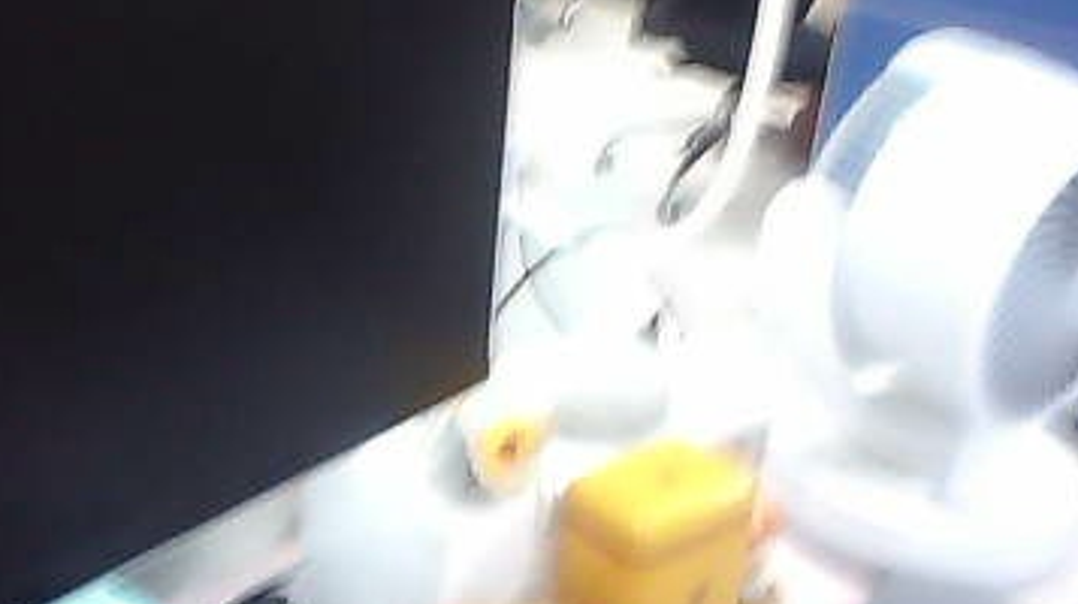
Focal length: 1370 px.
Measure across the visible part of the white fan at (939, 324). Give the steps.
Physical size ≈ 32.1 cm
Edges: (864, 558), (1027, 52)
Apparent size = √((1027 - 864)² + (558 - 52)²) = 532 px
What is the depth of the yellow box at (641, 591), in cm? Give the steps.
Physical size ≈ 9.1 cm
Edges: (557, 584), (738, 601)
Apparent size = √((738 - 557)² + (601 - 584)²) = 182 px
Depth = focal length · physical size / apparent size = 1370 · 9.1 / 182 = 68.5 cm
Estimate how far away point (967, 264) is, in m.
0.746
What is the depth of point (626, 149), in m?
3.814
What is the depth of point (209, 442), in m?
0.485
